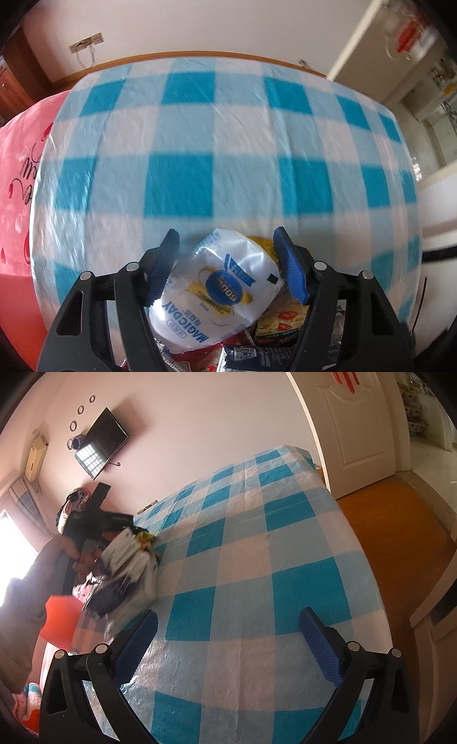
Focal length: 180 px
Question: Who's closer to the camera, pixel 249,436 or the checked cloth at pixel 256,543?
Answer: The checked cloth at pixel 256,543, I think.

Question: Compute the depth of pixel 191,596 in camera coordinates.
Answer: Roughly 18.0 cm from the viewpoint.

Question: Figure out whether pixel 156,430 or pixel 130,490 is nearer the camera.
Answer: It's pixel 156,430.

Question: What's the difference between how far pixel 145,677 is and how far pixel 316,676 is from the camera?
Answer: I'd say 5.5 cm.

Question: What's the z-distance of pixel 299,590 from the camera?
Answer: Estimated at 12.7 cm.

Question: What's the 3D distance pixel 156,430 to the checked cloth at pixel 256,543?
Answer: roughly 148.4 cm

